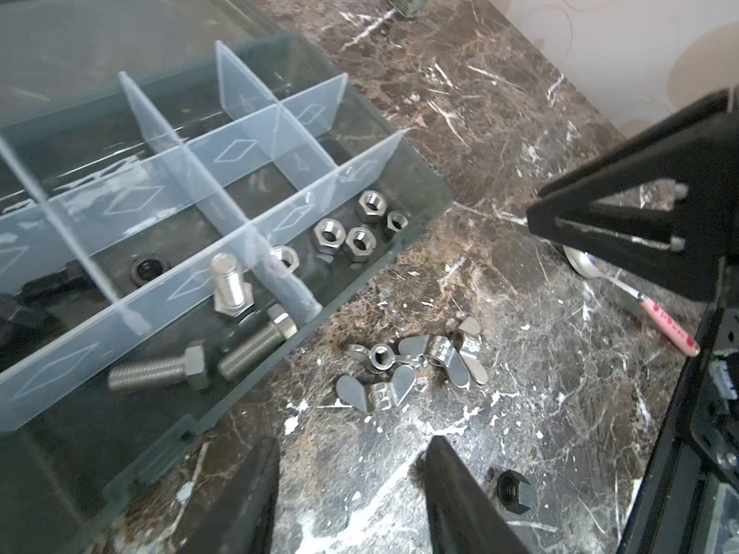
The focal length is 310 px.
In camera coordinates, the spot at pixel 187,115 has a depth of 24.0 cm.
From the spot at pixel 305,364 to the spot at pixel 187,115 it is 20.6 cm.
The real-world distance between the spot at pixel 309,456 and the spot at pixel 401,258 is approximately 15.8 cm.
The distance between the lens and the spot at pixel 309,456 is 19.2 cm.
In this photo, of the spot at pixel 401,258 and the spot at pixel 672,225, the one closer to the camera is the spot at pixel 672,225.
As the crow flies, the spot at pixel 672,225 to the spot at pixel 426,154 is 23.1 cm.
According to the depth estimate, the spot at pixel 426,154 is 33.3 cm from the camera.
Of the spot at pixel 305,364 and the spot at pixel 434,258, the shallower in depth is the spot at pixel 305,364.
